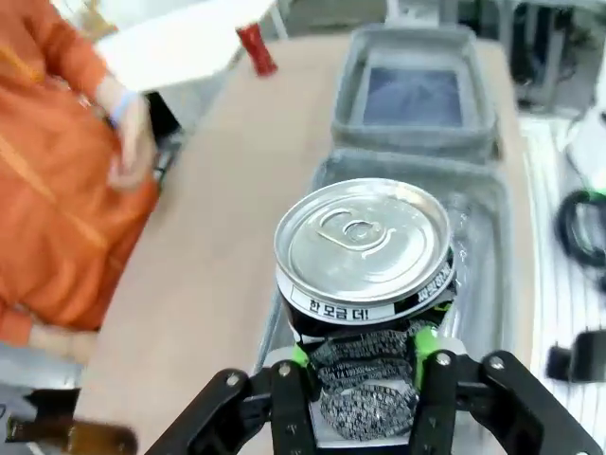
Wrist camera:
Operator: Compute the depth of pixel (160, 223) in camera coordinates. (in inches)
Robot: approx. 21.5 inches
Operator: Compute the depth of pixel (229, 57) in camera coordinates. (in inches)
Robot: approx. 31.5 inches
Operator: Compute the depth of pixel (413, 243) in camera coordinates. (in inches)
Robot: approx. 4.1 inches
